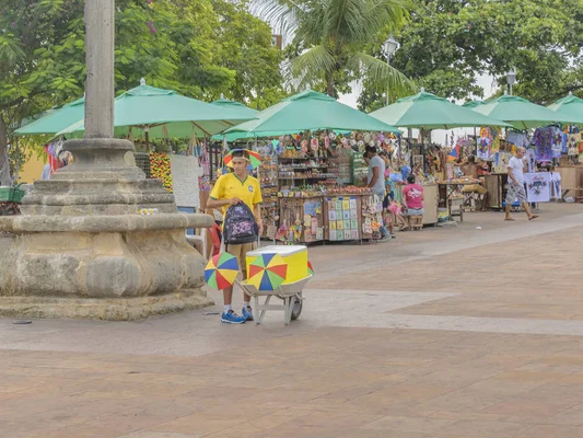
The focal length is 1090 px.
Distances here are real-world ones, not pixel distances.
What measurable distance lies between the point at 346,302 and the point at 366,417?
531 cm

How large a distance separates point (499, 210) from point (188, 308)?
17999 millimetres

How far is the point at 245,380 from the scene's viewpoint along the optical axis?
731 centimetres

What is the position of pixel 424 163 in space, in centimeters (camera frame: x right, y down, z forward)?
(314, -130, 2566)

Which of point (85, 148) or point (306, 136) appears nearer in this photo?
point (85, 148)

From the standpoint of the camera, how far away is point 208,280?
1003 centimetres

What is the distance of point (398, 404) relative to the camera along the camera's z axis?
6449 millimetres

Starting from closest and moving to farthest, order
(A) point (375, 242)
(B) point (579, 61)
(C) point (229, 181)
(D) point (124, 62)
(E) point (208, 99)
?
1. (C) point (229, 181)
2. (A) point (375, 242)
3. (D) point (124, 62)
4. (E) point (208, 99)
5. (B) point (579, 61)

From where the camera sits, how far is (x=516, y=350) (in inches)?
322

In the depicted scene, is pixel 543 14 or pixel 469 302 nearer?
pixel 469 302

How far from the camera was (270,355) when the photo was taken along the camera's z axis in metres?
8.32

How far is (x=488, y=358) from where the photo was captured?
7.89 metres

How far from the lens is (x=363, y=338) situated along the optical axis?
898 centimetres

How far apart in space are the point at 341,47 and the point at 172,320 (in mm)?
20064

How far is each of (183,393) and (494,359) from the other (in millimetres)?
2335

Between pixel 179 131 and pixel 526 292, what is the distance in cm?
1027

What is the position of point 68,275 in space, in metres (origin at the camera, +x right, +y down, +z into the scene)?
(-2.16, 0.55, 10.55)

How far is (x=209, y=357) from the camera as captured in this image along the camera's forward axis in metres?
8.28

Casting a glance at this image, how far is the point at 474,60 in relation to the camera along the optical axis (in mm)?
37911

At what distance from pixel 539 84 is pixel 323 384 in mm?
34597

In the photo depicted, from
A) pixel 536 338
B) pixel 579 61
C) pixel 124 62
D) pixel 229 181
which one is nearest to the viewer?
pixel 536 338

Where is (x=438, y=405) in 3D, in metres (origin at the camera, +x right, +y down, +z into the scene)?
(0.86, 1.09, 6.39)

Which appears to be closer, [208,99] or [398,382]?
[398,382]
